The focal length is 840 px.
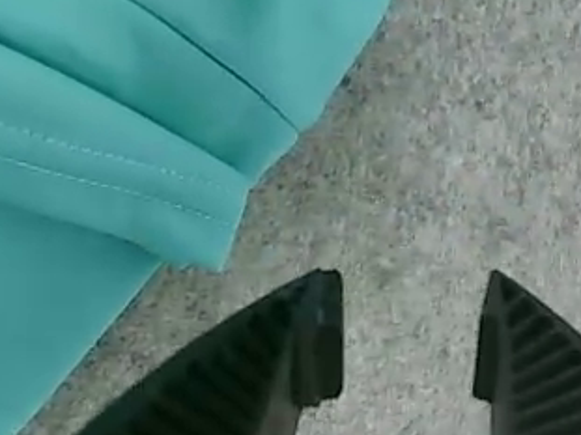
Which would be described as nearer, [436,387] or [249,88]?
[249,88]

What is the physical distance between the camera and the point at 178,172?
0.667ft

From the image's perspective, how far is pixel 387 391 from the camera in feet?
0.871

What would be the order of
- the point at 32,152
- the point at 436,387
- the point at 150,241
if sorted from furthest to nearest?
the point at 436,387 → the point at 150,241 → the point at 32,152

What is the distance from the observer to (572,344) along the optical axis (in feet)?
0.359

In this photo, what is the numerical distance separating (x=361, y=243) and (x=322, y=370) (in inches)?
4.72

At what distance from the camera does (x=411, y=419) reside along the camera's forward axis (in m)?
0.275

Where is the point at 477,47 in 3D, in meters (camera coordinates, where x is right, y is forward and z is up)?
(0.057, 0.253, 0.053)

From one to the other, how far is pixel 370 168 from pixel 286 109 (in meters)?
0.036

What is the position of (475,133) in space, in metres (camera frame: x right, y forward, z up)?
(0.058, 0.262, 0.027)

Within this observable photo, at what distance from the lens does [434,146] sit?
9.93 inches

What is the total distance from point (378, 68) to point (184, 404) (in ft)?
0.482

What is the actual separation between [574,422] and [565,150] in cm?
21.3

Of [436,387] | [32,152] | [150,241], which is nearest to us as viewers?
[32,152]

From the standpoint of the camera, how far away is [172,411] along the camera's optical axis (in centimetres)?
10.3

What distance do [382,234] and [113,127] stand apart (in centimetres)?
9.0

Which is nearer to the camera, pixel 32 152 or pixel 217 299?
pixel 32 152

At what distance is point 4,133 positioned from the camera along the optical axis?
179 millimetres

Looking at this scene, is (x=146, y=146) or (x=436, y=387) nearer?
(x=146, y=146)

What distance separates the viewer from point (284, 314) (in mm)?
125

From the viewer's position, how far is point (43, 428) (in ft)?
0.658

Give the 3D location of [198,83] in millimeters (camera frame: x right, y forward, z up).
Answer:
(-21, 201, 32)

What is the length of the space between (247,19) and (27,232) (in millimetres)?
69
